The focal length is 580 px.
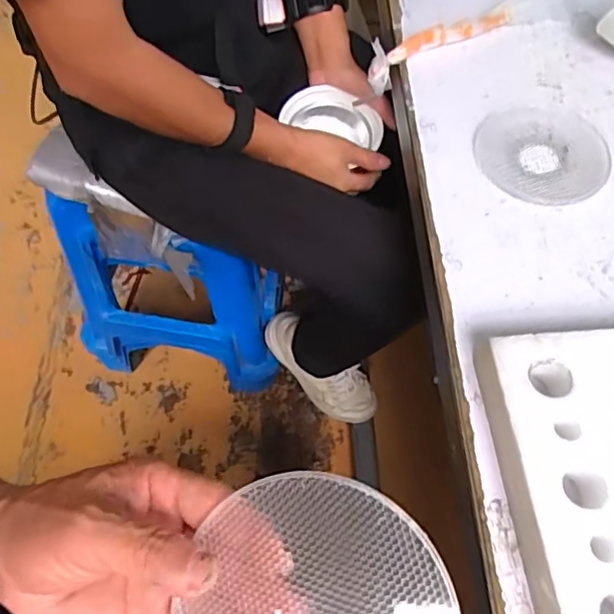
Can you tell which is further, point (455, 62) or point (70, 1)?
point (455, 62)

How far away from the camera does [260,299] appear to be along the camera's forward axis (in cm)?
103.6

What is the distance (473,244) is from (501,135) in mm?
128

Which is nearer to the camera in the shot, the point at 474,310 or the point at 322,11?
the point at 474,310

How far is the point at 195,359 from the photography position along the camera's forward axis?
1.29 m

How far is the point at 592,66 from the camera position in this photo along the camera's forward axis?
1.960ft

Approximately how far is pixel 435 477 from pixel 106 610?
92.5 centimetres

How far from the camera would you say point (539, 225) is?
19.75 inches

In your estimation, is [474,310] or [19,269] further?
[19,269]

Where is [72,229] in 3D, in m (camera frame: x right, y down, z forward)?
(-0.337, -0.111, 0.821)

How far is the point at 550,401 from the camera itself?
1.272 feet

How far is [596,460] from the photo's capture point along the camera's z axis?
1.224ft

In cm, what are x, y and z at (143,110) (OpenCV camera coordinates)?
(-14.5, -17.5, 50.9)

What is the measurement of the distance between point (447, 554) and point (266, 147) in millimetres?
802

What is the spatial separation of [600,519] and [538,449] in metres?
0.05

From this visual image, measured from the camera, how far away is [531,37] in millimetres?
615

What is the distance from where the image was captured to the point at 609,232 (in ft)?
1.64

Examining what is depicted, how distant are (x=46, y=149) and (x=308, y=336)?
0.48 meters

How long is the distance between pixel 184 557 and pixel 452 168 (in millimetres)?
414

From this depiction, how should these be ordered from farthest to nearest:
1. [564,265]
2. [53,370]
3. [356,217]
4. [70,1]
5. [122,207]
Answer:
[53,370] → [122,207] → [356,217] → [564,265] → [70,1]

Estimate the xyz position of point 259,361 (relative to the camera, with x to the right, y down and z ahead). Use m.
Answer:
(-0.094, 0.106, 1.149)

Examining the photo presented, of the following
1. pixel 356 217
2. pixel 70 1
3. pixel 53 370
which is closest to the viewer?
pixel 70 1

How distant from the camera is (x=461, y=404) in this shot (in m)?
0.42
